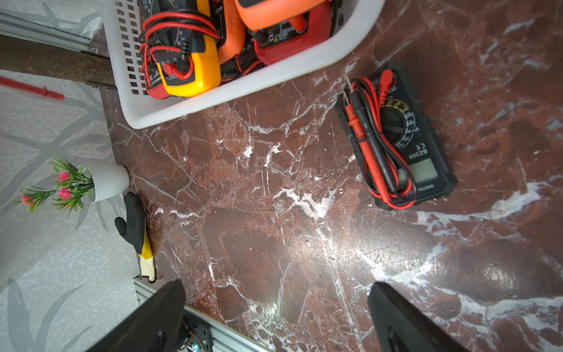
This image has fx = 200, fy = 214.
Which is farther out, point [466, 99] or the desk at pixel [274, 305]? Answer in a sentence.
In this photo, of point [466, 99] and the desk at pixel [274, 305], the more distant one is the desk at pixel [274, 305].

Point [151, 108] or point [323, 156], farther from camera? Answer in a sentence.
Seen from the camera, of point [151, 108] and point [323, 156] the further one is point [151, 108].

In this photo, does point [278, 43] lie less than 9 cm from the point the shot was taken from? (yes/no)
No

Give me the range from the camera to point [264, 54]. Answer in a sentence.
The estimated depth of point [264, 54] from the camera is 20.0 cm.

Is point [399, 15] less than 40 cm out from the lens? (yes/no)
Yes

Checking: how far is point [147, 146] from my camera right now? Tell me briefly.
The distance between the lens and point [147, 146] is 48.6 cm.

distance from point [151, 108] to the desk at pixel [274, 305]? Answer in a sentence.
Going straight from point [151, 108] to the desk at pixel [274, 305] covers 35.9 cm.

